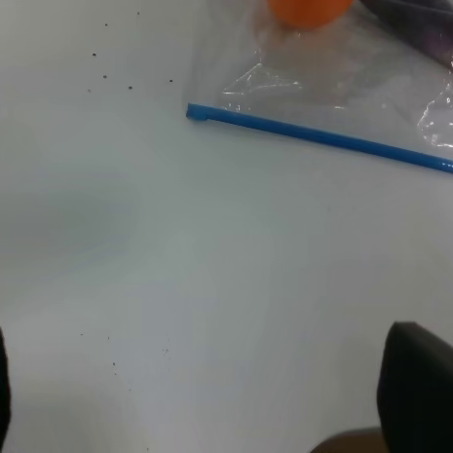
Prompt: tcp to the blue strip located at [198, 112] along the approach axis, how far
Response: Approximately 0.344 m

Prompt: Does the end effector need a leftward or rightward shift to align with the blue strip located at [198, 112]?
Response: Right

